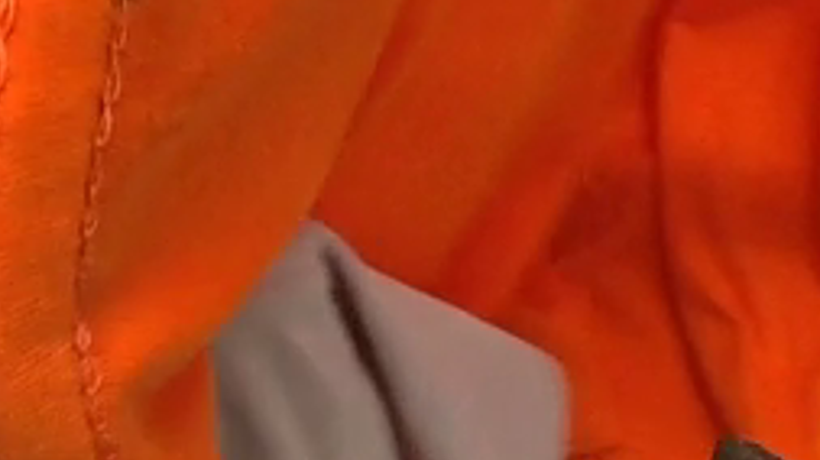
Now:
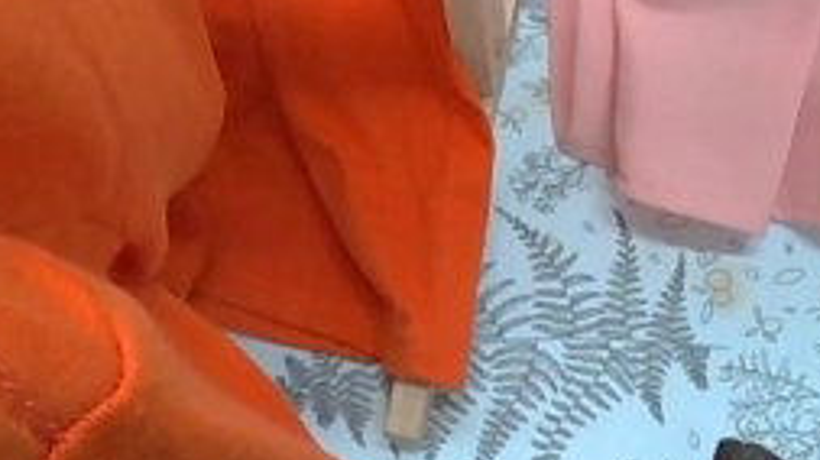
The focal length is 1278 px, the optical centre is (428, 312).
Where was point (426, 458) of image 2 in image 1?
out of view
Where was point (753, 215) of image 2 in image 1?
out of view
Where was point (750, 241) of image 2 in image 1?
out of view
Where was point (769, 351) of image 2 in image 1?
out of view
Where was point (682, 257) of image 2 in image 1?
out of view
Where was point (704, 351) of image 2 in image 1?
out of view
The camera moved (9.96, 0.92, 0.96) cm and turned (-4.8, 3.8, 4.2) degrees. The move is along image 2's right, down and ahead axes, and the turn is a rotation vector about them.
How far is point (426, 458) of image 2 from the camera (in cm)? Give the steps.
Match in image 1: out of view, so can't triangulate
Depth by eye ≈ 44.6 cm
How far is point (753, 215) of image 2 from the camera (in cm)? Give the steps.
Match in image 1: out of view, so can't triangulate
Depth by eye ≈ 43.0 cm
